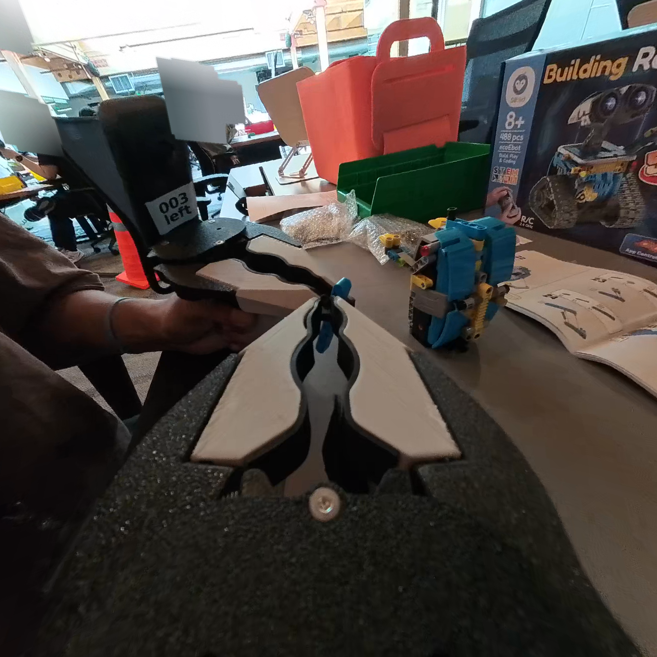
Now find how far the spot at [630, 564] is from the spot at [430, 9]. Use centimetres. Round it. ~656 cm.
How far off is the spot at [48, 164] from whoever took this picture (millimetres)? ~2354 mm.
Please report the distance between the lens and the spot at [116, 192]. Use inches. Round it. ~38 in.
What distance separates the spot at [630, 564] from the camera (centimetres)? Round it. ~14 cm.
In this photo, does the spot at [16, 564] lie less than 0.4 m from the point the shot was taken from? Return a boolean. True
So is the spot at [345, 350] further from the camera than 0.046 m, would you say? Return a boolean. True
